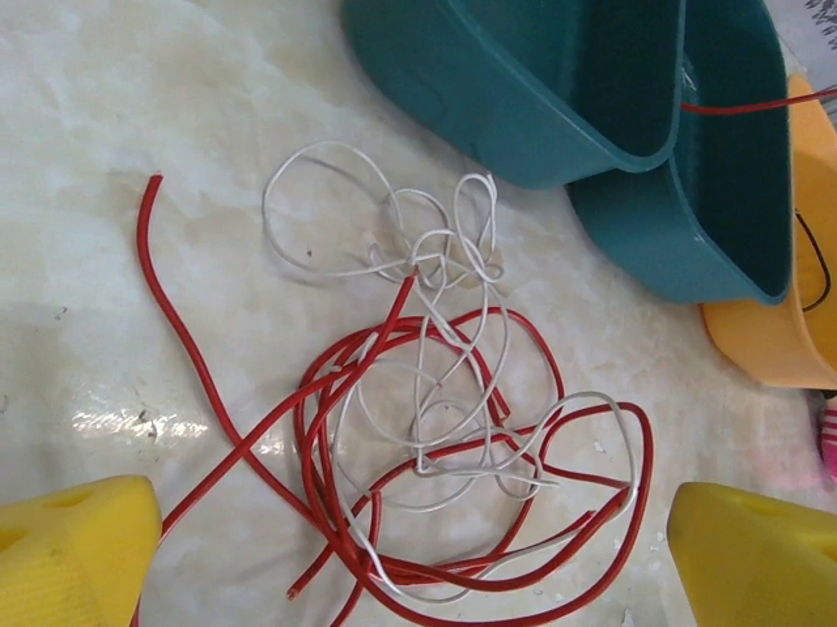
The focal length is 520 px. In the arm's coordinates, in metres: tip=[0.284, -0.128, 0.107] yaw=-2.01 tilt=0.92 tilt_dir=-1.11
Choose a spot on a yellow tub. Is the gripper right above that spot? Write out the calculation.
Yellow tub: at (782, 345)
Spot straight below the gripper: (229, 471)
Offset right in the image ≈ 0.348 m
Offset up in the image ≈ 0.072 m
Image right, in the arm's axes = (cos(yaw), sin(yaw)) = (cos(-2.01), sin(-2.01)) = (-0.425, -0.905)
Image up, in the arm's axes = (-sin(yaw), cos(yaw)) = (0.905, -0.425)
Move = offset right × image right + offset up × image up = 0.348 × (-0.425, -0.905) + 0.072 × (0.905, -0.425) = (-0.083, -0.346) m
Goal = tip + move = (0.284, -0.128) + (-0.083, -0.346) = (0.201, -0.474) m
Distance to move = √((-0.083)² + (-0.346)²) = 0.356 m
Lined up (within 0.02 m)? 0.356 ≥ 0.02, so no
